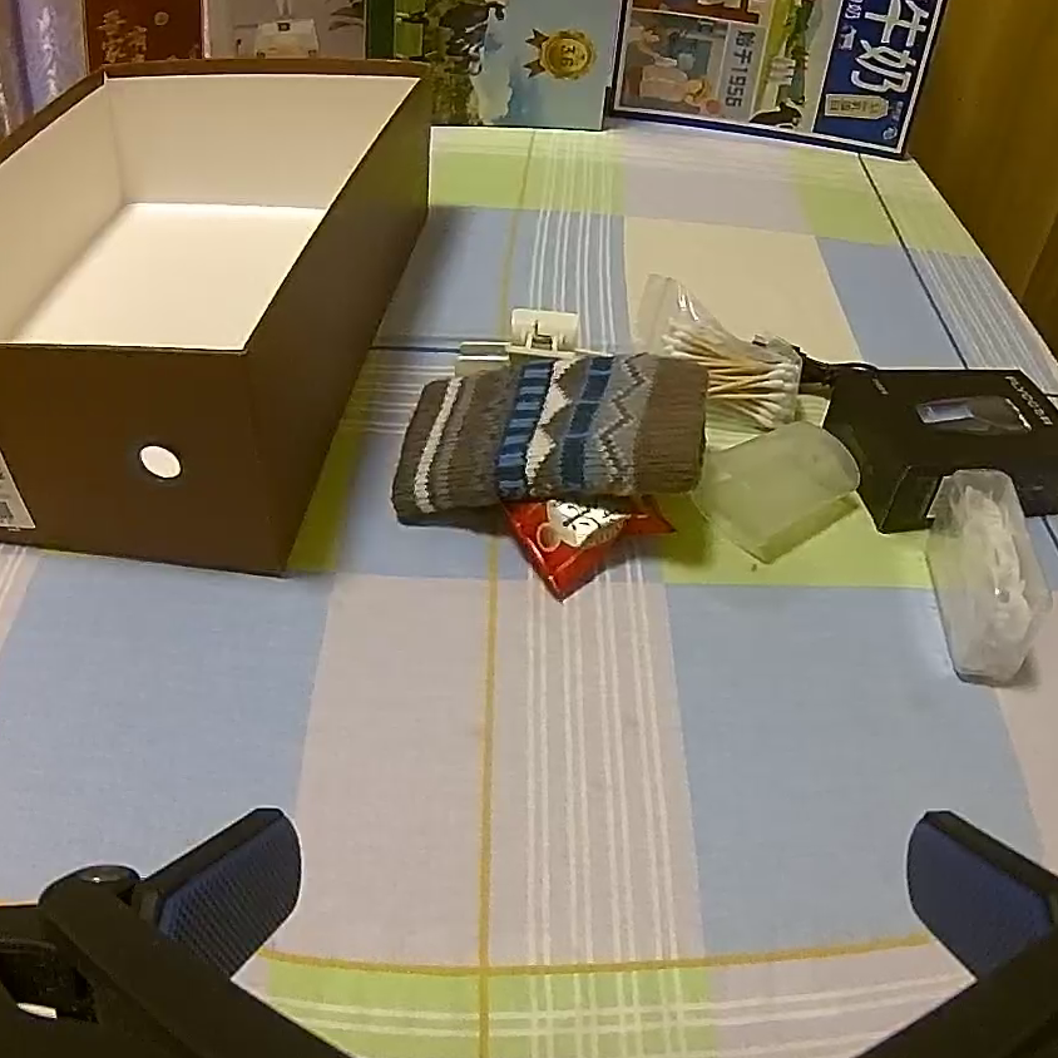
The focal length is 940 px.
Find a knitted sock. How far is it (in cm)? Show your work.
Pixel: (589, 426)
Opposite edges: (404, 444), (703, 416)
Span in pixels = √((703 - 404)² + (444 - 416)²) = 300 px
True span ≈ 13.8 cm
Distance from the camera = focal length × true span / span in pixels = 940 × 13.8 / 300 = 43.2 cm
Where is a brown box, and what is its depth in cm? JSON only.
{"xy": [25, 319], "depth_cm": 49.0}
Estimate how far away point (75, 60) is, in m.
1.32
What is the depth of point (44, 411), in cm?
31.9
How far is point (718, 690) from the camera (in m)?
0.38
